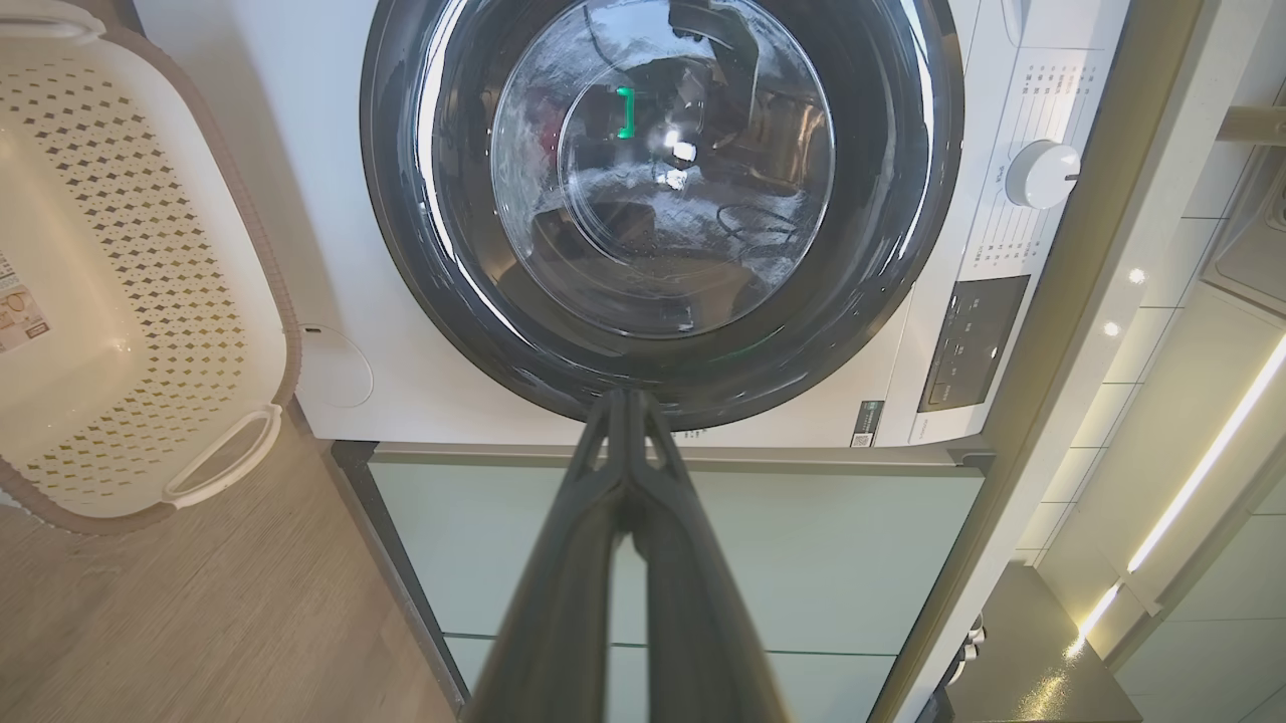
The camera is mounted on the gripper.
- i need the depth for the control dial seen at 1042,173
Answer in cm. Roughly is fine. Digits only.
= 41
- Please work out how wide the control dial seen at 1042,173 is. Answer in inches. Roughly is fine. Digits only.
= 2
